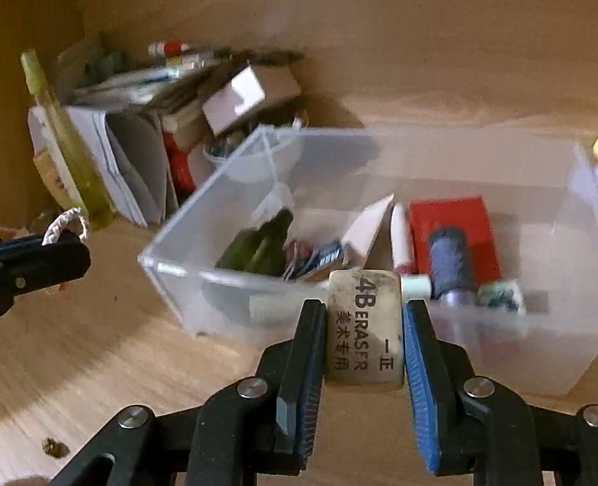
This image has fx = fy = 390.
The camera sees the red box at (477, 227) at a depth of 25 centimetres.
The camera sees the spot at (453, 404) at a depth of 7 centimetres.
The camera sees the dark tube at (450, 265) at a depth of 21 centimetres.
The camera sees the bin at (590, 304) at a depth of 16 centimetres.
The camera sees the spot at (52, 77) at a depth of 38 centimetres.
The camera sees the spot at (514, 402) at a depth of 7 centimetres.
